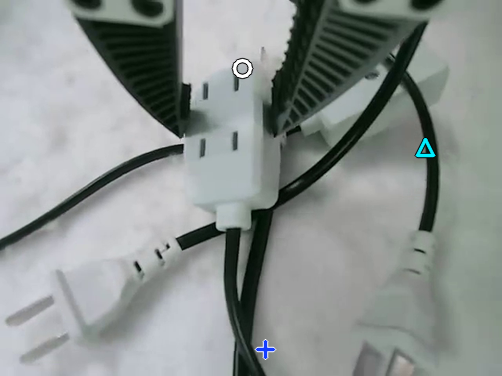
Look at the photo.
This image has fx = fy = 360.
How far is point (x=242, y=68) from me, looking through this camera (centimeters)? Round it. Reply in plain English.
Its depth is about 12 cm.
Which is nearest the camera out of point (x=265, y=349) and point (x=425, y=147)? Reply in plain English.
Point (x=265, y=349) is closer to the camera.
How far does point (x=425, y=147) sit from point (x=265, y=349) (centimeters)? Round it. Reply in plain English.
I'd say 9 cm.
